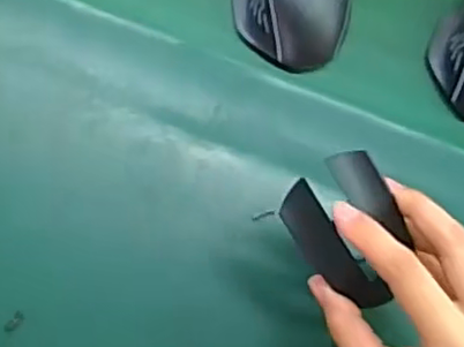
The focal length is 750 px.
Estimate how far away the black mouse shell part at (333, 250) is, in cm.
36.1
